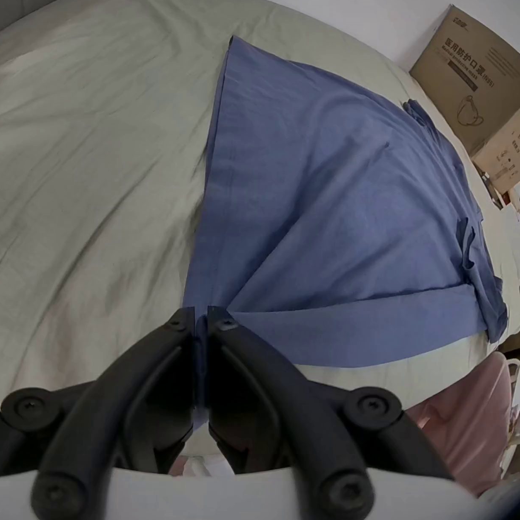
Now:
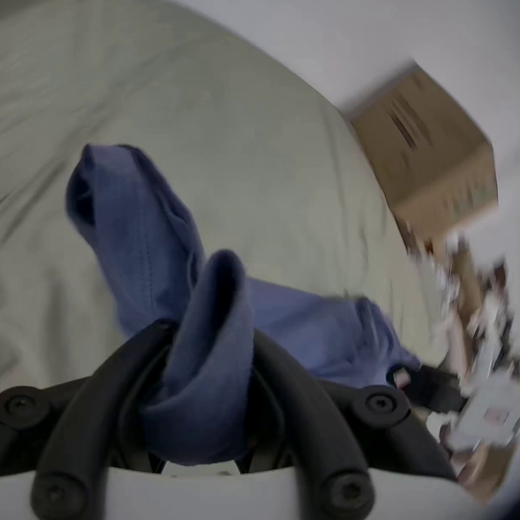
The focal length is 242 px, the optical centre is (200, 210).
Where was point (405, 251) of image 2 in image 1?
[489, 194]
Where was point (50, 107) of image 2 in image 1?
[173, 72]
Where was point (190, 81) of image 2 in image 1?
[279, 46]
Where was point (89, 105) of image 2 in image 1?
[210, 68]
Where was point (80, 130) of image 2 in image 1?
[214, 87]
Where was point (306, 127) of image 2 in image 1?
[382, 81]
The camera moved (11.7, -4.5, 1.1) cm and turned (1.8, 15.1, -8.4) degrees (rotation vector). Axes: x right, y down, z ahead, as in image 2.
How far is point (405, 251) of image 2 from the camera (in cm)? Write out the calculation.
Match in image 1: (489, 194)
Lens distortion: too large to triangulate
Depth by eye: about 61.5 cm
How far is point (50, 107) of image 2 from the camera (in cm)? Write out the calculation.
Match in image 1: (173, 72)
Lens distortion: too large to triangulate
Depth by eye: about 26.4 cm
